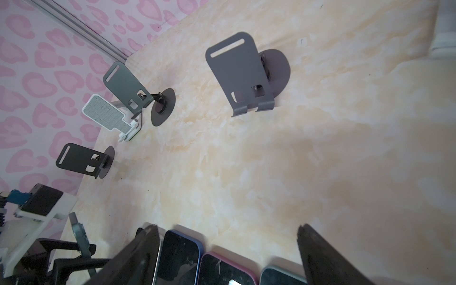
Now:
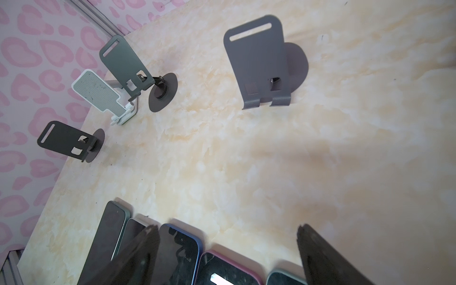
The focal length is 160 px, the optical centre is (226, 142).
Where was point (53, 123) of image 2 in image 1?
[69, 145]
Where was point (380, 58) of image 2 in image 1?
[354, 56]
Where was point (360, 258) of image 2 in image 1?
[346, 249]
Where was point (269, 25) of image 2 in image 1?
[242, 40]
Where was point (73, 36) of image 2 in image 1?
[83, 64]
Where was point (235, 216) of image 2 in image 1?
[231, 218]
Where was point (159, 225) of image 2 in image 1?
[165, 232]
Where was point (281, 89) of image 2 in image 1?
[265, 95]
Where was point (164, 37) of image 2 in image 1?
[162, 55]
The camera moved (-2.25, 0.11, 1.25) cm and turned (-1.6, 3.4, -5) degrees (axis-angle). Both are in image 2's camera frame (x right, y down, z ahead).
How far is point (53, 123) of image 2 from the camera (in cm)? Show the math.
Same point in image 1: (69, 145)
Lens distortion: small
Corrected for the turn = (69, 145) rotated by (1.6, -3.4, 5) degrees = (50, 126)
Parallax in x = 50 − 53 = -3 px, too small to triangulate
Depth by eye ≈ 32.8 cm
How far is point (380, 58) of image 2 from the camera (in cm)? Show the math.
Same point in image 1: (354, 56)
Lens distortion: small, but non-square pixels can throw off triangulation
Depth by eye ≈ 15.9 cm
